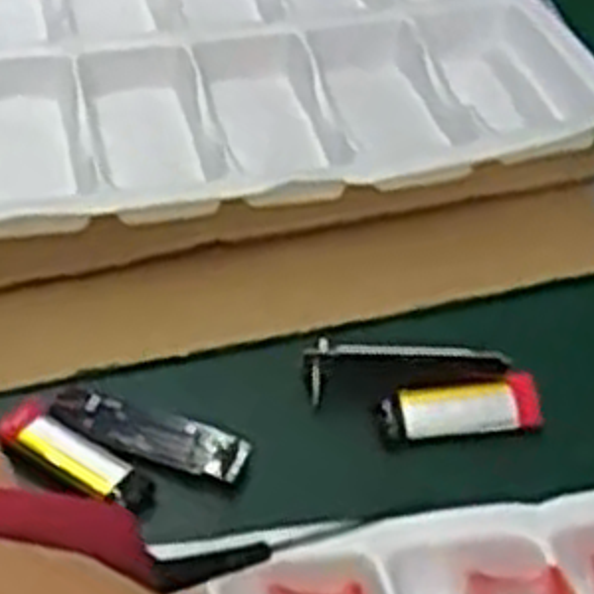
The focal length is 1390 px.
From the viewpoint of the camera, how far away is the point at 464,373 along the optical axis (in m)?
0.49

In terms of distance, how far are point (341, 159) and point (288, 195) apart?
0.03 meters

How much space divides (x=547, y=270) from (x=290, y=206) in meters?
0.10

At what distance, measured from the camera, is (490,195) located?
558 millimetres

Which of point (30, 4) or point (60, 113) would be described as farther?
point (30, 4)

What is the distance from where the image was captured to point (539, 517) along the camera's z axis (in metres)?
0.43

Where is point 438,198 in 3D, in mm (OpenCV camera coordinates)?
(56, -39, 555)

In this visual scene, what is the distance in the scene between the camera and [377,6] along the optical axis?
2.076 feet

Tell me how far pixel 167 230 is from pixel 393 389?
0.11 m

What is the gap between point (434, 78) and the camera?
59.3cm

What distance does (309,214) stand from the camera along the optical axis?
54.1 centimetres

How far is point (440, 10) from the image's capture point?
627 millimetres

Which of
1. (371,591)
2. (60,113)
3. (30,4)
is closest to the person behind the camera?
(371,591)

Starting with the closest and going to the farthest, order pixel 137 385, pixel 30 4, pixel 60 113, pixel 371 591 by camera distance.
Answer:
pixel 371 591
pixel 137 385
pixel 60 113
pixel 30 4

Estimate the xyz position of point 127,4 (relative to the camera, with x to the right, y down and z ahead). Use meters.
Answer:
(-0.081, -0.141, 0.658)

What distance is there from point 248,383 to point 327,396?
0.03 metres

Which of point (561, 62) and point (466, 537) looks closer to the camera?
point (466, 537)

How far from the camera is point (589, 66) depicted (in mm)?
575

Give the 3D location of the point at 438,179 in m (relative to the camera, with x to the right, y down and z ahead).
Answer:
(0.054, -0.046, 0.539)

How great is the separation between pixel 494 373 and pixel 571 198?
0.11m

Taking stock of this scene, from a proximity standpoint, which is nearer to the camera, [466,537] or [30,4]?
[466,537]

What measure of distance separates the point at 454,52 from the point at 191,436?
23.4 cm

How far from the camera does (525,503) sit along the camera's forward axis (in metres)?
0.43
